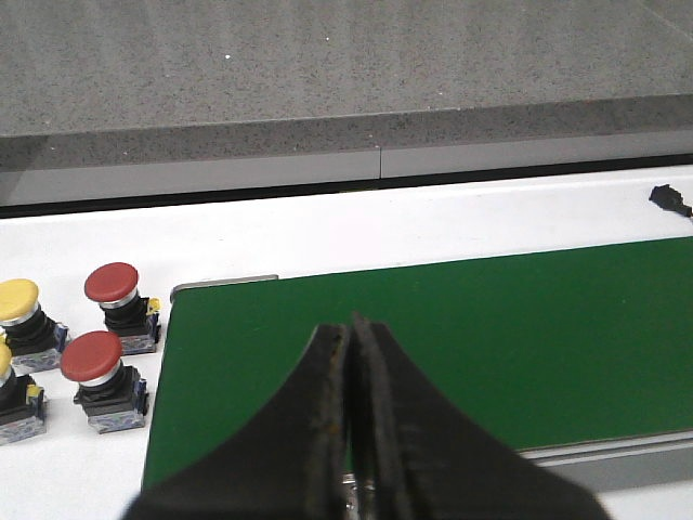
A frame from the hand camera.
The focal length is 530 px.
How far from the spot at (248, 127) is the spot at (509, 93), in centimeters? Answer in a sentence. As the crow flies, the spot at (509, 93) to the spot at (248, 127) is 26.3 centimeters.
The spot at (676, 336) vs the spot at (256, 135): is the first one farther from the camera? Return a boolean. False
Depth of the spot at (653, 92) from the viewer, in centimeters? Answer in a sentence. From where the picture was taken, the spot at (653, 92) is about 53.2 centimeters away.
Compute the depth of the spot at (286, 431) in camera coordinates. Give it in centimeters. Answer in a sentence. The spot at (286, 431) is at a depth of 7.2 centimeters.
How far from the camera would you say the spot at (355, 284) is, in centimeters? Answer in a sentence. The spot at (355, 284) lies at roughly 39.1 centimeters from the camera.
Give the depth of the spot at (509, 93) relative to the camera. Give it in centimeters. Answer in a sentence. Measured from the camera, the spot at (509, 93) is 53.8 centimeters away.
